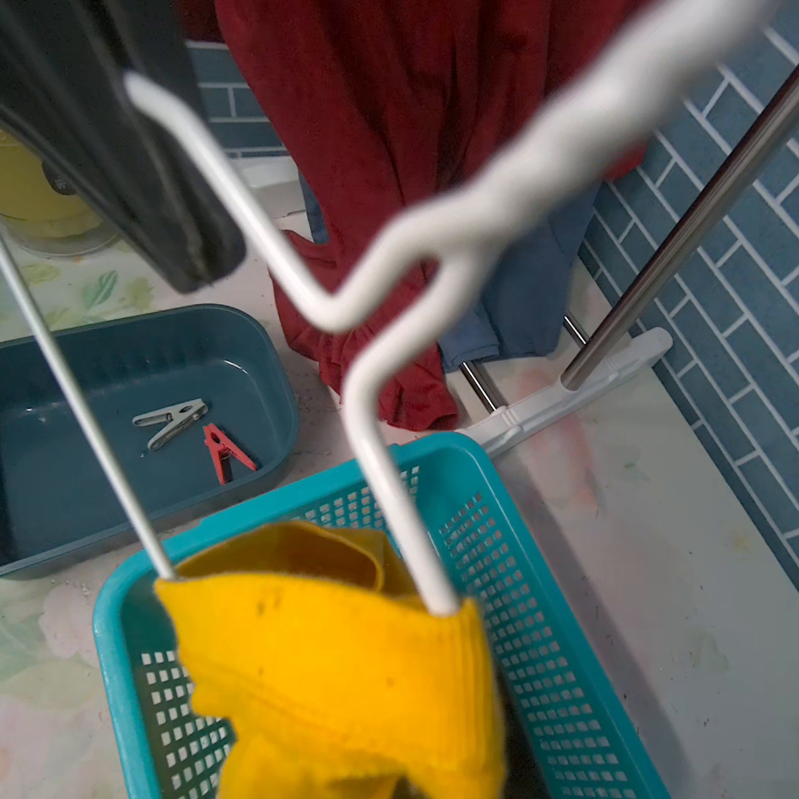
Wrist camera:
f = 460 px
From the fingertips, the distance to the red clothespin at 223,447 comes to 369 millimetres.
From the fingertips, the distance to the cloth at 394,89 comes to 397 millimetres.
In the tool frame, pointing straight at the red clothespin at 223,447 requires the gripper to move down.
